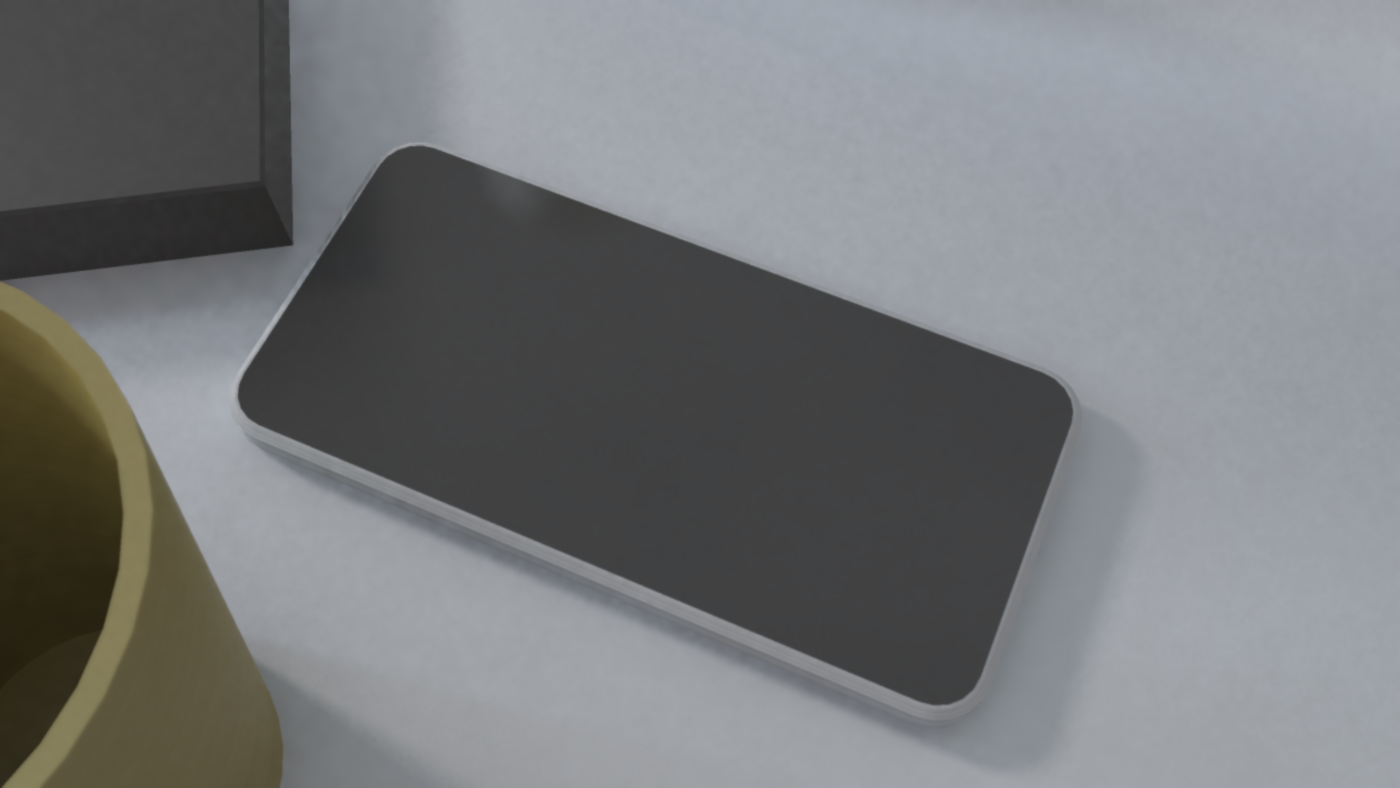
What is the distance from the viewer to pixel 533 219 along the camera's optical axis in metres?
0.276

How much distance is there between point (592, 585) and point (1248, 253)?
142mm

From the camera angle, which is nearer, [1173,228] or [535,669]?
[535,669]

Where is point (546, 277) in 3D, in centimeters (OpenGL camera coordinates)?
(-2.9, 2.2, -27.1)

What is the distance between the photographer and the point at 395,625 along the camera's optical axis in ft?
0.817

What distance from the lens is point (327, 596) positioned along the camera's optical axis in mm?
251

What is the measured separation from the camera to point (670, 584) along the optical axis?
243 mm

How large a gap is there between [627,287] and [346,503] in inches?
2.53

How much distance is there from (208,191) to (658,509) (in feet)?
0.331

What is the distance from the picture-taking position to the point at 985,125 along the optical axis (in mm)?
296

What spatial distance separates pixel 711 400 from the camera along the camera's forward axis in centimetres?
25.9

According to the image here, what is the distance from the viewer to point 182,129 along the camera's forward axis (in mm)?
270

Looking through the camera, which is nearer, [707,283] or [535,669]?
[535,669]

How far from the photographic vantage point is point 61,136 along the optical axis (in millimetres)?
269

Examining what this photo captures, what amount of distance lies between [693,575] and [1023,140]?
117mm

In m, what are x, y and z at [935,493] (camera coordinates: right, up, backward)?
(0.041, -0.017, -0.251)

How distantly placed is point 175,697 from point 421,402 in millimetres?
98

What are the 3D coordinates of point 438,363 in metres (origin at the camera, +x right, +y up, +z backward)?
(-0.047, 0.006, -0.262)

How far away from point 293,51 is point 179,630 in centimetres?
17.4

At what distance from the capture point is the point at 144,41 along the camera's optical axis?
0.916 ft
